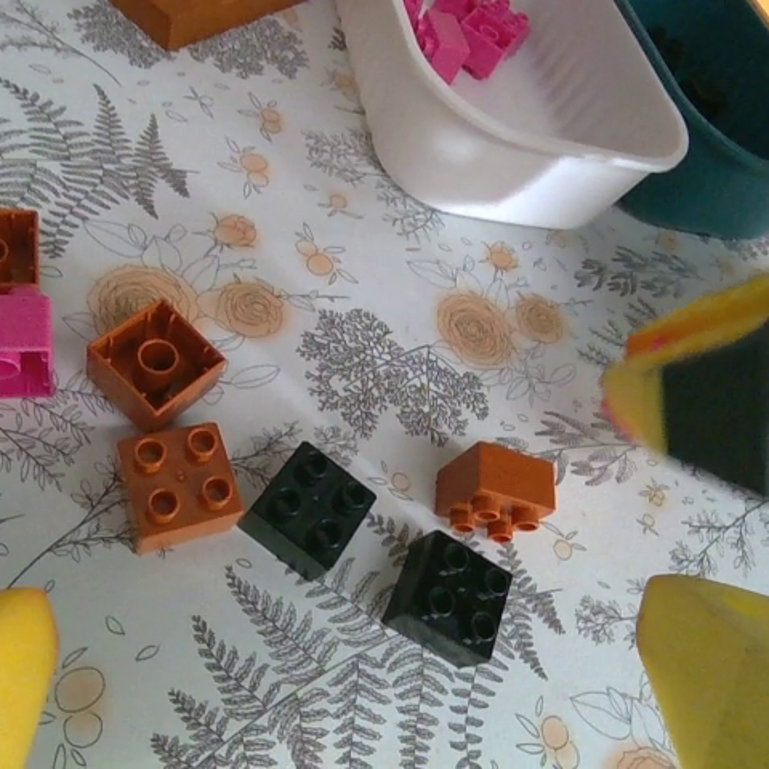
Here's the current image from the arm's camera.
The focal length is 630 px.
- With pixel x growing to the right, is the x of the black block at x=305, y=519 minus the x of the brownish block at x=497, y=489 positive or negative?
= negative
- If I want a cropped picture showing the black block at x=305, y=519 without the brownish block at x=497, y=489, should I cut from the right or left side?
= right
